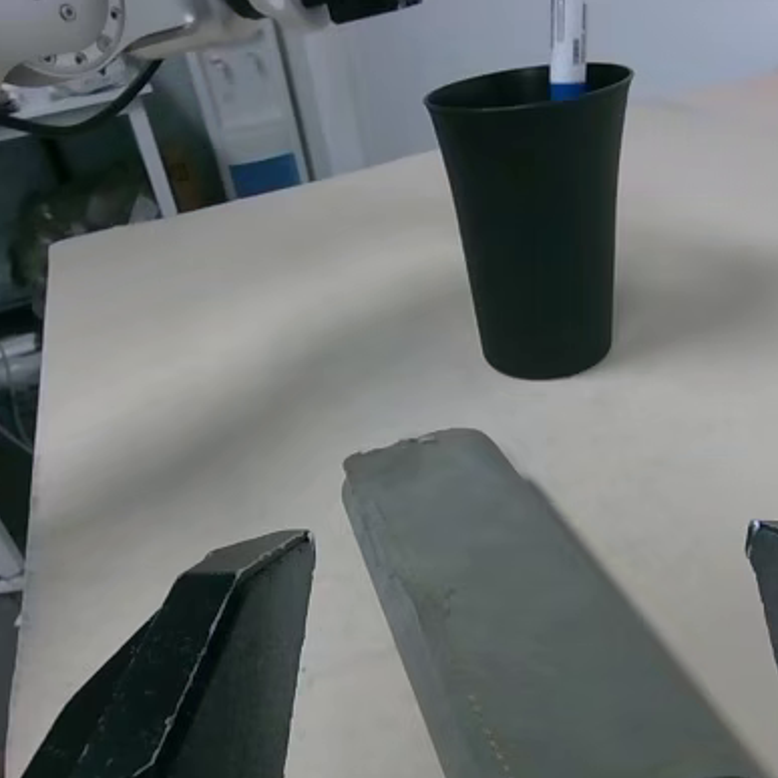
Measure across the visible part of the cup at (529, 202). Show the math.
True size ≈ 12.6 cm
Opposite edges: (529, 69), (529, 378)
Size in the image = 378 - 69 = 309 px
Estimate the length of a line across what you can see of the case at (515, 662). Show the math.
True size ≈ 5.5 cm
Opposite edges: (419, 700), (638, 615)
Size in the image = √((638 - 419)² + (700 - 615)²) = 235 px
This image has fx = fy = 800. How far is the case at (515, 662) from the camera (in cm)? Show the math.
Distance from the camera = focal length × true size / size in the image = 800 × 5.5 / 235 = 18.7 cm
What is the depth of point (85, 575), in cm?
26.7
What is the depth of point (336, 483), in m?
0.289
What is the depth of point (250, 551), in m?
0.088
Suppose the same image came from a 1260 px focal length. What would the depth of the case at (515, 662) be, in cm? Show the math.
Distance from the camera = focal length × true size / size in the image = 1260 × 5.5 / 235 = 29.5 cm
